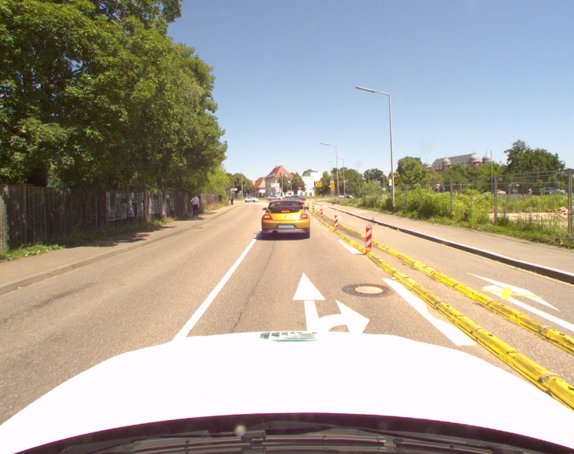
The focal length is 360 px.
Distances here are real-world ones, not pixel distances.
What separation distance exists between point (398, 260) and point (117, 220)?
1312 centimetres

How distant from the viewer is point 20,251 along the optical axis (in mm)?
9733

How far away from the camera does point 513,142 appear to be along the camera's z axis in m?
67.3

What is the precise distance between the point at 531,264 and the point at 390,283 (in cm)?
341

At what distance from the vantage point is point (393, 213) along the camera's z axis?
24841 millimetres

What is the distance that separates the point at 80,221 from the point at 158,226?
623 centimetres

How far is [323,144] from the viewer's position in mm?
50507

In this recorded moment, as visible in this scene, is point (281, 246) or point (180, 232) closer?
point (281, 246)

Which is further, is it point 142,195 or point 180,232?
point 142,195

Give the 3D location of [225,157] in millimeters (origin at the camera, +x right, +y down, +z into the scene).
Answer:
(-4327, -4788, 24323)

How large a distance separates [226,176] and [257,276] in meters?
30.5

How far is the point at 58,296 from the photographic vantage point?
6221mm

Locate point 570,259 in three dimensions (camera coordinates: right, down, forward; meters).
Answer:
(6.15, 0.67, 7.89)

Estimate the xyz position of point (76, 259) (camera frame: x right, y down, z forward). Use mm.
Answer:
(-5489, 815, 9313)

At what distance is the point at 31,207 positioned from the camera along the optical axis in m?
10.9

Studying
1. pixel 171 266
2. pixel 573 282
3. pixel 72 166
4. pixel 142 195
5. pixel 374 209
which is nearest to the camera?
pixel 573 282

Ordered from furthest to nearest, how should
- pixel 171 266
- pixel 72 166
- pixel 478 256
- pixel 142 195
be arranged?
pixel 142 195, pixel 72 166, pixel 478 256, pixel 171 266

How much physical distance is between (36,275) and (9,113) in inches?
232

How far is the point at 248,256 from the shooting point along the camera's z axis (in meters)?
9.63

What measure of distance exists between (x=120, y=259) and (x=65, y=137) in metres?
3.57

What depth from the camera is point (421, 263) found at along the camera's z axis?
27.6 ft

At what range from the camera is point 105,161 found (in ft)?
37.6

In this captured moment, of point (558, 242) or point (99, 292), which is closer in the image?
point (99, 292)
